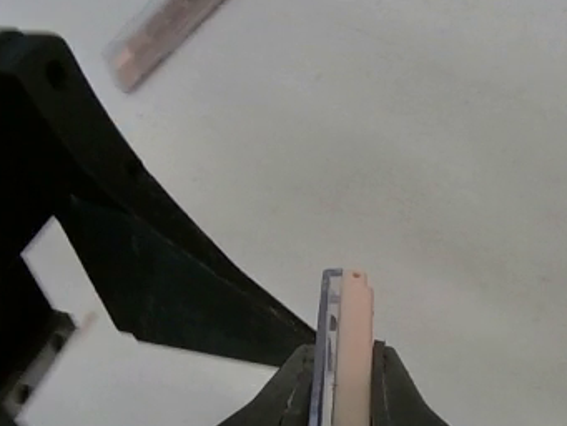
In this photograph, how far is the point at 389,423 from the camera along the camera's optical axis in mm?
93

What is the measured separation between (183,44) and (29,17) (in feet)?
0.770

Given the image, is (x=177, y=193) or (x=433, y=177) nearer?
(x=433, y=177)

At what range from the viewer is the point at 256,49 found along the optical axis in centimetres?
50.9

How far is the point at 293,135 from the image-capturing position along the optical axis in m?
0.462

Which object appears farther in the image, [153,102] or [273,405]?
[153,102]

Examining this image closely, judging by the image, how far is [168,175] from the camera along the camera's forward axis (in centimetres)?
52.2

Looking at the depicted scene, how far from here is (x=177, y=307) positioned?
202 millimetres

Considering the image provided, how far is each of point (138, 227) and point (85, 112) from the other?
0.033 metres

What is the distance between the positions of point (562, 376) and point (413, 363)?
84 mm

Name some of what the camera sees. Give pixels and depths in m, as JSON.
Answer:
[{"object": "pink palette", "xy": [350, 318], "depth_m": 0.129}]

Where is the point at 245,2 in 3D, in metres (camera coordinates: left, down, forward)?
(0.027, -0.161, 0.533)

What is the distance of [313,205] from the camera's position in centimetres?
43.2

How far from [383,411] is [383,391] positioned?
11 mm

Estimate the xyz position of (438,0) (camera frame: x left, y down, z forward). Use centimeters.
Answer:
(-10.1, -13.6, 42.7)

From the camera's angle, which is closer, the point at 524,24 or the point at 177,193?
the point at 524,24

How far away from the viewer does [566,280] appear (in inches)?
12.68

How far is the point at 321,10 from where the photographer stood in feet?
1.586
